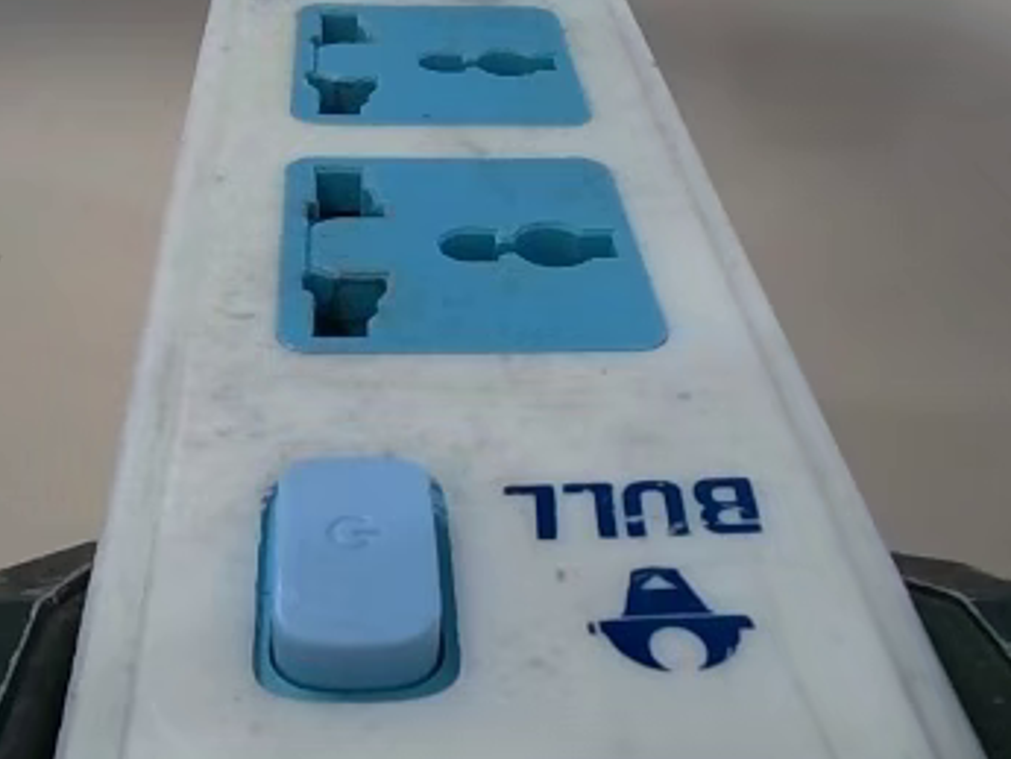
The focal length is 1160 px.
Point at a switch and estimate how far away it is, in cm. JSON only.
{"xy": [353, 555], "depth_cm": 6.9}
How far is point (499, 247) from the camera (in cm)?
10.3
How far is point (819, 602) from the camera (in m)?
0.070
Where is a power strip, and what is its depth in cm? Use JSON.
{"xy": [508, 690], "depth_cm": 6.6}
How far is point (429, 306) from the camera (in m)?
0.094
